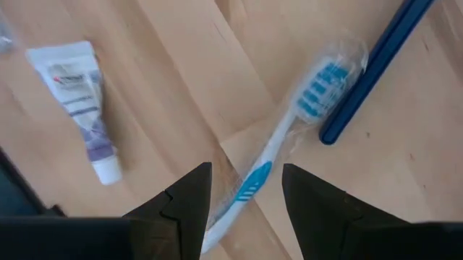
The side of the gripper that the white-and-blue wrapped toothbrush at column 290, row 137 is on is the right.
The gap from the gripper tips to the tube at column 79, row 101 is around 5.0 inches.
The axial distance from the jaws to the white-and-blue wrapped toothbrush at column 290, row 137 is 1.6 inches.
